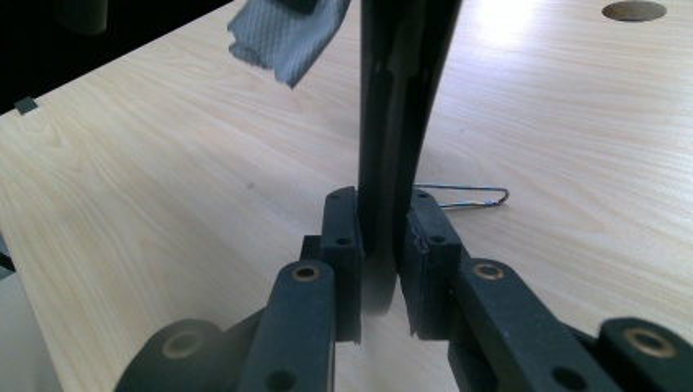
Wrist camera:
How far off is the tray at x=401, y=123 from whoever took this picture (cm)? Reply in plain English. From where the picture was taken, the tray at x=401, y=123 is about 7.0 cm away.
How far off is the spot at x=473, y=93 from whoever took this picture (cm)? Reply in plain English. From where the picture was taken, the spot at x=473, y=93 is about 29.3 cm away.
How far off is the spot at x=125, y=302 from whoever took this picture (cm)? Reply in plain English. From where the picture was taken, the spot at x=125, y=302 is about 21.3 cm away.
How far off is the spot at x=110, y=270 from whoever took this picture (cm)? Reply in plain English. From where the picture was taken, the spot at x=110, y=270 is about 23.4 cm away.
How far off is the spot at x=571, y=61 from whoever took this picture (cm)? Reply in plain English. From where the picture was taken, the spot at x=571, y=61 is about 29.9 cm away.
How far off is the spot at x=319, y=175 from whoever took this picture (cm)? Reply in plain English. From where the picture was taken, the spot at x=319, y=175 is about 25.9 cm away.
